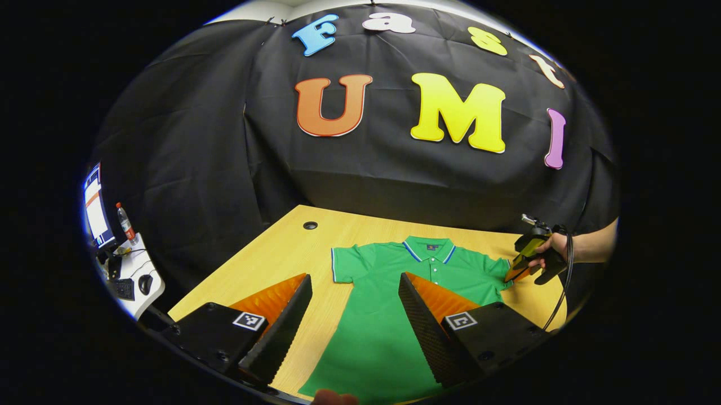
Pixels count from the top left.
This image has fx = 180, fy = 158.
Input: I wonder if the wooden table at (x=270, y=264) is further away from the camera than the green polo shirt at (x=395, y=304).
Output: yes
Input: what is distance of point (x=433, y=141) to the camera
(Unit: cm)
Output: 51.0 centimetres
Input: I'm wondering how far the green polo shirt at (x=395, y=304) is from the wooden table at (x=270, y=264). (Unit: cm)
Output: 32.0 centimetres
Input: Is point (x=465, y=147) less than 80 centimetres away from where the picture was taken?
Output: yes
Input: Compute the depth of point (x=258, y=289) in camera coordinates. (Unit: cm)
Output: 31.6 centimetres
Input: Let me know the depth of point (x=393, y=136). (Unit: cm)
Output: 54.1 centimetres
